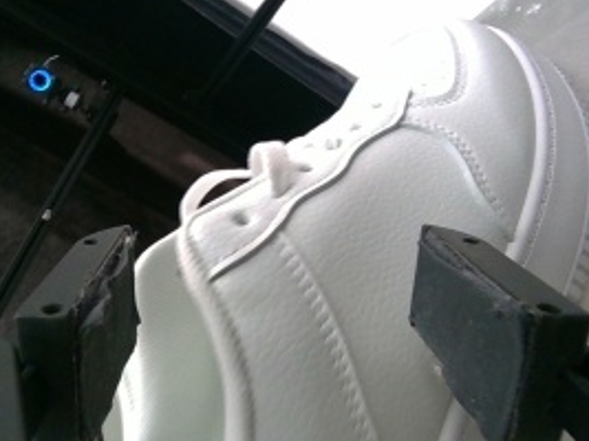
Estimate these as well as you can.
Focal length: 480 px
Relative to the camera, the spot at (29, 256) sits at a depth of 116.9 cm.
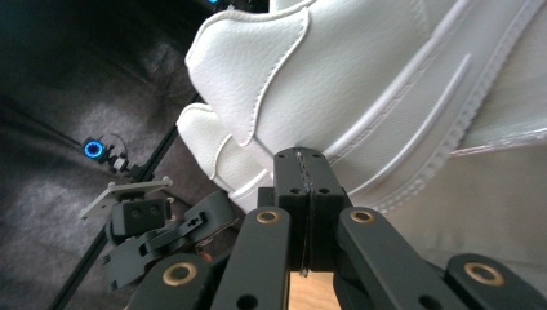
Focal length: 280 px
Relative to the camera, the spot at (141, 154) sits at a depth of 121.2 cm.
